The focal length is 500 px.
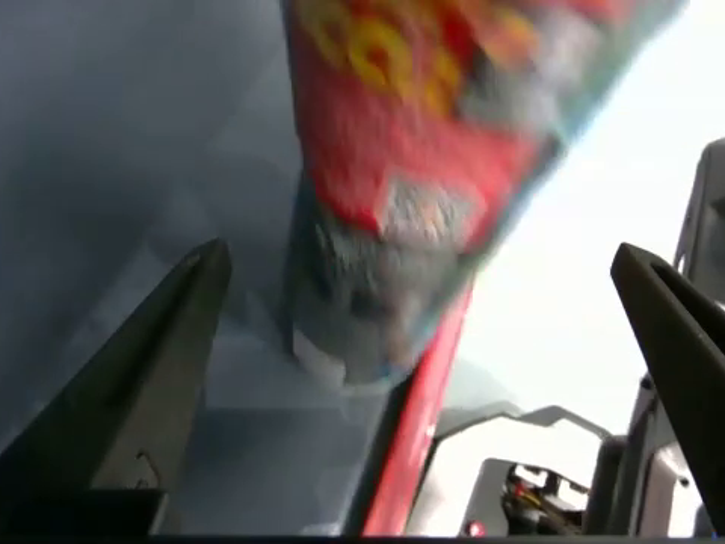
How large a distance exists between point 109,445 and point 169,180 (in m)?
0.205

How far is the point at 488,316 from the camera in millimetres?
1237

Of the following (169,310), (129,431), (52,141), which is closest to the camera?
(129,431)

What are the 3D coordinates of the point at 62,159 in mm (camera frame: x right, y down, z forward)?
(-149, -56, 256)

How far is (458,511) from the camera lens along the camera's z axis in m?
0.833

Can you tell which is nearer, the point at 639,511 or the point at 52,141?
the point at 52,141

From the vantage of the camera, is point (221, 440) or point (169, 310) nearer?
point (169, 310)

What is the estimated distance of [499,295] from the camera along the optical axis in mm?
1267

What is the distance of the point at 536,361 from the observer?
1.204 m

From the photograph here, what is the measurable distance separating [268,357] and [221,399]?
0.026 meters

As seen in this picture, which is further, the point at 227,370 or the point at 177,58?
the point at 177,58

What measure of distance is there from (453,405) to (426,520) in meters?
0.330

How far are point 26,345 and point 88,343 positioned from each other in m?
0.024

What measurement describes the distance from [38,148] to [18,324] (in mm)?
92

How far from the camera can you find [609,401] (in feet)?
3.846

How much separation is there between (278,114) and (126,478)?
0.239 m

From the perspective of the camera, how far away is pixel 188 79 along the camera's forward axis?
28.8 centimetres

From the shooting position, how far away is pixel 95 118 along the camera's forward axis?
0.268 m

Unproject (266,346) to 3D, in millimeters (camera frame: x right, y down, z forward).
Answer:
(-43, 34, 227)

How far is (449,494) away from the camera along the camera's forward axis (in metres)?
0.840

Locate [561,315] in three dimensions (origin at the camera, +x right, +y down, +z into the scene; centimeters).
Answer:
(52.0, 11.4, 126.6)

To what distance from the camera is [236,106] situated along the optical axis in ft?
0.930

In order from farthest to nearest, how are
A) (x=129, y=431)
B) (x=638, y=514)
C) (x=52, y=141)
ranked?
1. (x=638, y=514)
2. (x=52, y=141)
3. (x=129, y=431)
